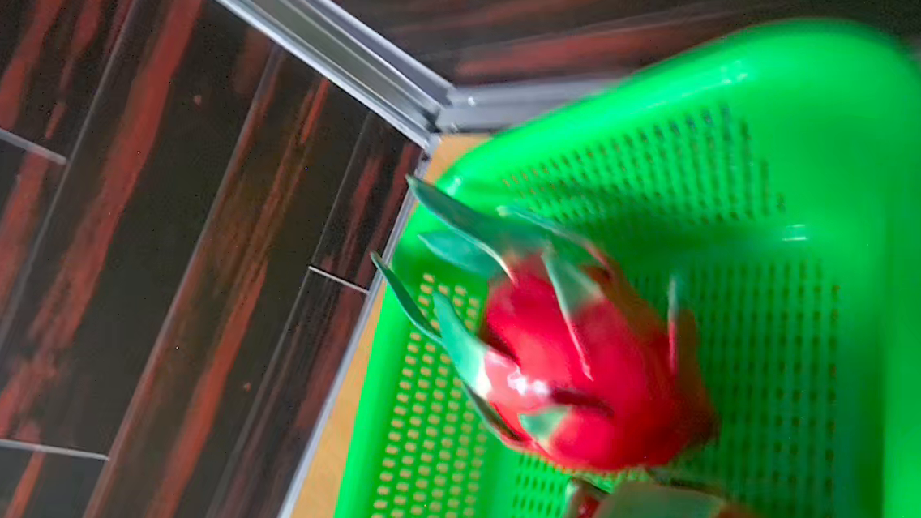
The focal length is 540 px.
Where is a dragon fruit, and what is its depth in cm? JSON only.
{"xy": [578, 370], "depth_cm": 22.9}
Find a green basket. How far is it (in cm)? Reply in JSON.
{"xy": [762, 168], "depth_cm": 23.6}
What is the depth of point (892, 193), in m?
0.16
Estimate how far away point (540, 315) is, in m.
0.24
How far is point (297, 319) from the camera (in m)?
0.59
